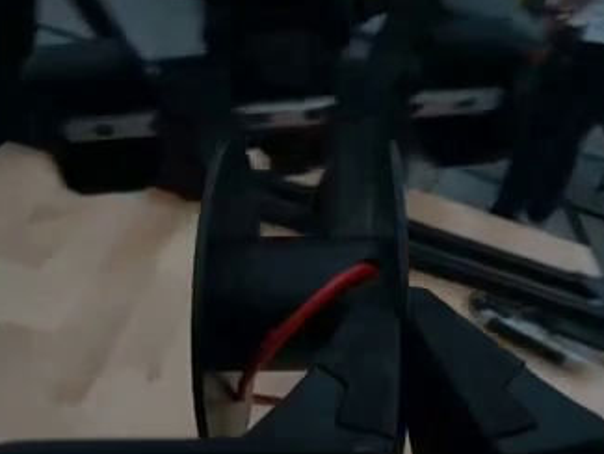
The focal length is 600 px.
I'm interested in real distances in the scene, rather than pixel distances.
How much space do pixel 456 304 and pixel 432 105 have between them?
458 mm

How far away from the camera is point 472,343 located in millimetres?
77

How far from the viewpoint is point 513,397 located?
6.3 centimetres

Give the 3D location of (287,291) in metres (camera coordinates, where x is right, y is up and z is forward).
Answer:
(-0.003, -0.012, 0.118)

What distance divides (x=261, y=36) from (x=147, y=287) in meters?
0.364

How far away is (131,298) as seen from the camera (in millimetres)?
532

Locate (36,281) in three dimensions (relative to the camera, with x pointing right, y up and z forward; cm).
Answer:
(-22.0, -4.5, 51.7)

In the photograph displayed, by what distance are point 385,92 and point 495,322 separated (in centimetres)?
47.1

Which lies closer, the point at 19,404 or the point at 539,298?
the point at 19,404

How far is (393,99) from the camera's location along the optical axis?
0.224m

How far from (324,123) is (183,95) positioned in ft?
0.178

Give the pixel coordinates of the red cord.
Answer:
(315, 300)

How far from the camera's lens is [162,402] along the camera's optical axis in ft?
1.505

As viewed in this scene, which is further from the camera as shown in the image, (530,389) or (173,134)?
(173,134)

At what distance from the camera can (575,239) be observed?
101.63 inches

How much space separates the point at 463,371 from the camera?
0.070 metres

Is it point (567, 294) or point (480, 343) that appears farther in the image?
point (567, 294)

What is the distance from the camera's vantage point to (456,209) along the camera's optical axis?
2.648 ft
